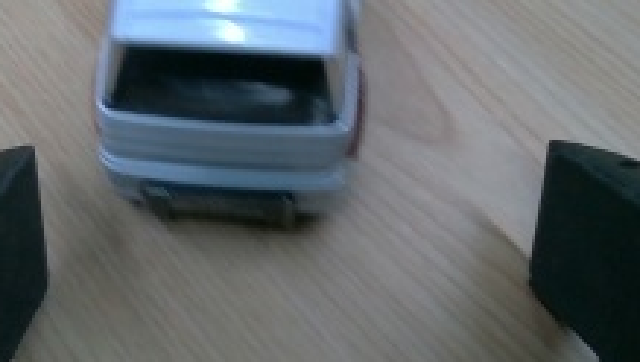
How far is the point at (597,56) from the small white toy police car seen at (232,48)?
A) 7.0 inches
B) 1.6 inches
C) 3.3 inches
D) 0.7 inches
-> C
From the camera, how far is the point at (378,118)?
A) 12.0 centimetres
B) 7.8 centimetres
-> A
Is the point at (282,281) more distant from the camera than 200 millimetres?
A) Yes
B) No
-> B
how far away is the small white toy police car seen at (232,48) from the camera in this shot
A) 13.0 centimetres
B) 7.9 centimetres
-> B
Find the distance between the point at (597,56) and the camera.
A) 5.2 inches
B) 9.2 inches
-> A
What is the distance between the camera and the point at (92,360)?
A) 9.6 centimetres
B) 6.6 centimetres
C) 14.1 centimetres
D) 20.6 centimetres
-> A
